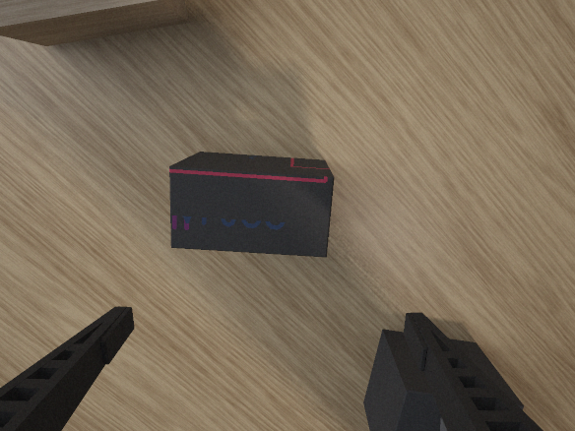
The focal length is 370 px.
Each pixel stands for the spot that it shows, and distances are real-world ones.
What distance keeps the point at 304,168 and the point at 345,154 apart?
0.05m

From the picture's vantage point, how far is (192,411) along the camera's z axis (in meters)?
0.30

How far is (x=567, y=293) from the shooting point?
0.861 feet

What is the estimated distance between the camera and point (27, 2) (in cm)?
17.2

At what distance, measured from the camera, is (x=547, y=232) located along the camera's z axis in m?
0.25

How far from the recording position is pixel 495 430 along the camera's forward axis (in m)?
0.09

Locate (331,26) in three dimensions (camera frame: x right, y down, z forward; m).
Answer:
(0.027, -0.113, 0.215)

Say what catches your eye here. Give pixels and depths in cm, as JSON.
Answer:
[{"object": "box", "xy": [251, 204], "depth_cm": 18.5}]

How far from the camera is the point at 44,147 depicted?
0.24 metres

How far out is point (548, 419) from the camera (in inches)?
11.61

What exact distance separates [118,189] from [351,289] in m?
0.17

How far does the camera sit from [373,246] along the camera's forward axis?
25.5cm

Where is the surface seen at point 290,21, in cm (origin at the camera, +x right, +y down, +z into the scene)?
(0.2, -11.6, 21.5)

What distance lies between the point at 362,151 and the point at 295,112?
0.05m
